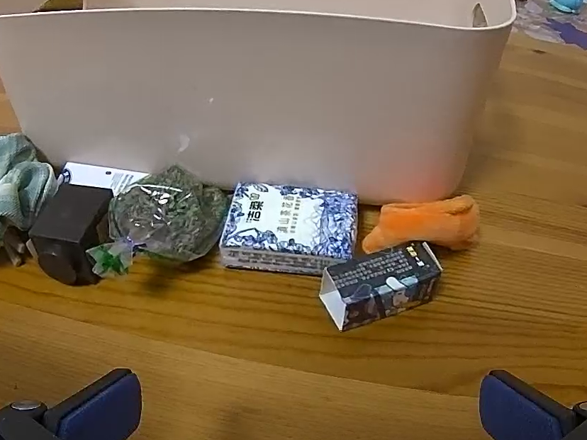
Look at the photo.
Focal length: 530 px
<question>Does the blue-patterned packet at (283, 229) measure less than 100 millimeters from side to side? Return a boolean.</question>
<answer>true</answer>
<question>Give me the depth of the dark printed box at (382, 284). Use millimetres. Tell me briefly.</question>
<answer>I'd estimate 231 millimeters.</answer>
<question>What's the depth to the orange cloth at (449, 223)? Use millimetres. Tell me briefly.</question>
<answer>253 millimeters or so.</answer>
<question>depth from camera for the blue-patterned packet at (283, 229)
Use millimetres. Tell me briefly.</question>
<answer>That's 253 millimeters.</answer>
